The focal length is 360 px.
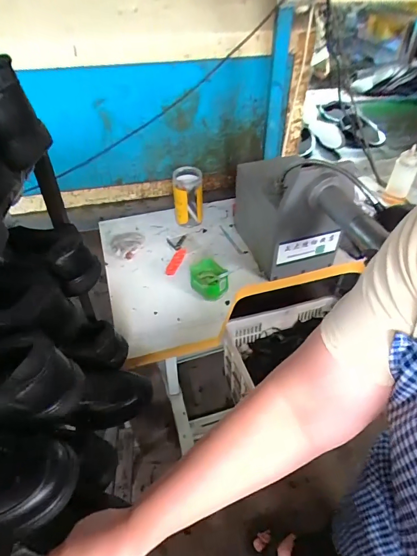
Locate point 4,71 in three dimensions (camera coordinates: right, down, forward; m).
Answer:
(-0.205, -0.207, 0.358)

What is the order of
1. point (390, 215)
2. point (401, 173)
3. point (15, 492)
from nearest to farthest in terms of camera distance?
1. point (15, 492)
2. point (390, 215)
3. point (401, 173)

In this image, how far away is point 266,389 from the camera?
1.245 ft

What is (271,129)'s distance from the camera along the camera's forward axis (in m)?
1.153

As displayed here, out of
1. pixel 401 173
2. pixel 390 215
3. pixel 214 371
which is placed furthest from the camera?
pixel 214 371

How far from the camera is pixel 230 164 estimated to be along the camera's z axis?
1.342 meters

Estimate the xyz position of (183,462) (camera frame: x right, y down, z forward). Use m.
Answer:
(-0.028, 0.205, 0.399)

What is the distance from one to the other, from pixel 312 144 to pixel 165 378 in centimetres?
140.1

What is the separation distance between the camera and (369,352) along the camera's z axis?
0.975 ft

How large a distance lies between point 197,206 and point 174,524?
876 mm

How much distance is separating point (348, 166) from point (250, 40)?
47.1cm

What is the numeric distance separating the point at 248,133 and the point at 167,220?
44.7 centimetres

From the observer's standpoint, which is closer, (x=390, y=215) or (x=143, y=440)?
(x=390, y=215)

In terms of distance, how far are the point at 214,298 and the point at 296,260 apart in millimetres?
244

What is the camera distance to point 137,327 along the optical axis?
2.765ft

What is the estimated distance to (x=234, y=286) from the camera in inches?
35.89

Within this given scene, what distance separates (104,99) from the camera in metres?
1.086

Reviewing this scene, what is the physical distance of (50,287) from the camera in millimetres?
521

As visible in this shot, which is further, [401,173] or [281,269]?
[401,173]

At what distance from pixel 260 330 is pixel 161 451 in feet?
2.076

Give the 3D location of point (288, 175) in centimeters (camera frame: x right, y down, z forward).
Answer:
(18.3, -23.3, 81.1)

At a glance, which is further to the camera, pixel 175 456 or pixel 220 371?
pixel 220 371

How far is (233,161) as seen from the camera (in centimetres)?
134.6
